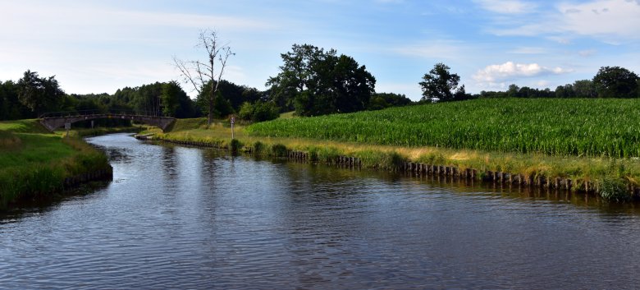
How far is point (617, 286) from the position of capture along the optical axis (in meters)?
14.5

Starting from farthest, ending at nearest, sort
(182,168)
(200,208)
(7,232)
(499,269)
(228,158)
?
(228,158) > (182,168) > (200,208) > (7,232) > (499,269)

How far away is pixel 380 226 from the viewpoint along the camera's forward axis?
854 inches

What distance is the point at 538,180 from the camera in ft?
99.7

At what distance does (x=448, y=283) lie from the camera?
1480 centimetres

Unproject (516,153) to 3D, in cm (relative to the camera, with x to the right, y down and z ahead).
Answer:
(1369, 57, 3838)

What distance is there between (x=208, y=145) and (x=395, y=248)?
56010mm

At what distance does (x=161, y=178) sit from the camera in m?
37.4

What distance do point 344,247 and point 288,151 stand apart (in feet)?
114

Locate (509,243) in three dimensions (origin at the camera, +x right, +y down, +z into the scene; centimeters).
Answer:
(646, 336, 1883)

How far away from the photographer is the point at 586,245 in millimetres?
18406

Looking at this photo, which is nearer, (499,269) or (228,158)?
(499,269)

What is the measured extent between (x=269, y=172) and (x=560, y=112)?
43431 mm

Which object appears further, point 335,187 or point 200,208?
point 335,187

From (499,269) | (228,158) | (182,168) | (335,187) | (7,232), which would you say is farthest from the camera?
(228,158)

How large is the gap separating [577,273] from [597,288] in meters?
1.20

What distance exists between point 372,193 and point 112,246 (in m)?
15.0

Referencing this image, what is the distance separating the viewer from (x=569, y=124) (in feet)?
158

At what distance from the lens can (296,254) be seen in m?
17.8

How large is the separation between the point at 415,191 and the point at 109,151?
1763 inches

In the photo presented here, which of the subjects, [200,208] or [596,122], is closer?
[200,208]

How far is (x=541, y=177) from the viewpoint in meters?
30.4

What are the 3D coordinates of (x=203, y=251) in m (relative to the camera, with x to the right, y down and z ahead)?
(-3.84, 3.51, 18.11)
